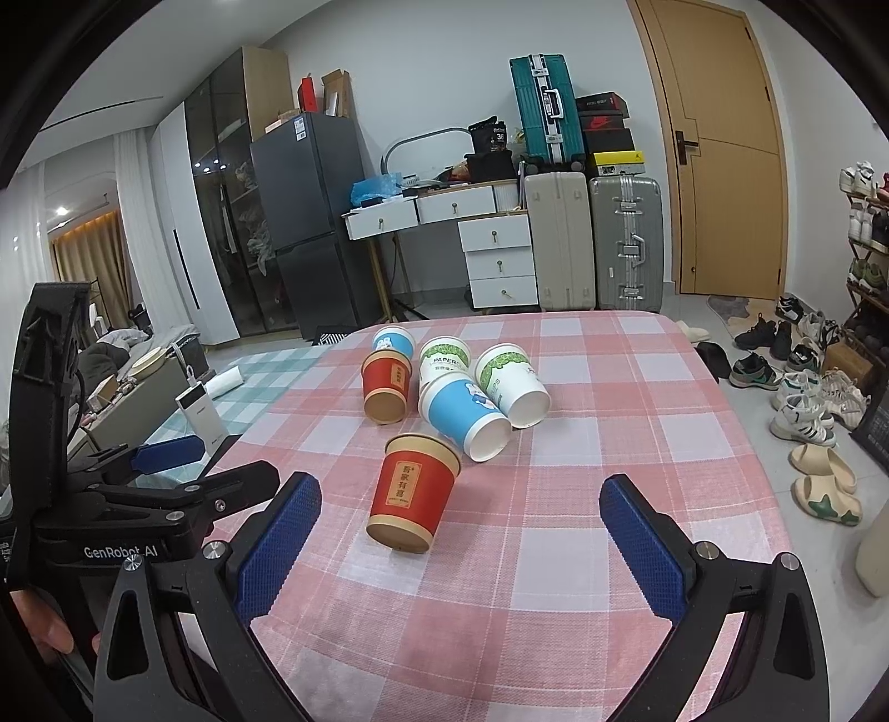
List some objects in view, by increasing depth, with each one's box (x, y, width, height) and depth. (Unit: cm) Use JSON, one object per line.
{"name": "red paper cup", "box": [367, 433, 94, 120], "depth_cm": 26.6}
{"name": "blue paper cup", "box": [419, 371, 93, 91], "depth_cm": 35.0}
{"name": "green white paper cup", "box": [475, 343, 76, 86], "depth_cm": 38.3}
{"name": "red paper cup", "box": [362, 349, 50, 75], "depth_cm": 43.8}
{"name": "green white paper cup", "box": [419, 336, 52, 53], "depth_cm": 44.6}
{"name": "blue paper cup", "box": [372, 325, 42, 34], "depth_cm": 53.1}
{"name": "silver suitcase", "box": [590, 175, 74, 138], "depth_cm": 145.4}
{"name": "silver suitcase", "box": [525, 172, 71, 138], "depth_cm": 150.2}
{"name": "white drawer cabinet", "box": [417, 185, 79, 38], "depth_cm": 165.1}
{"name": "gray refrigerator", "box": [251, 113, 131, 226], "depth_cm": 166.9}
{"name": "white drawer cabinet", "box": [458, 213, 73, 40], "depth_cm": 167.0}
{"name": "white drawer cabinet", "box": [345, 199, 73, 40], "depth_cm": 171.9}
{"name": "white drawer cabinet", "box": [465, 247, 70, 33], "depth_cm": 175.9}
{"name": "white drawer cabinet", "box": [470, 275, 68, 33], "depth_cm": 183.4}

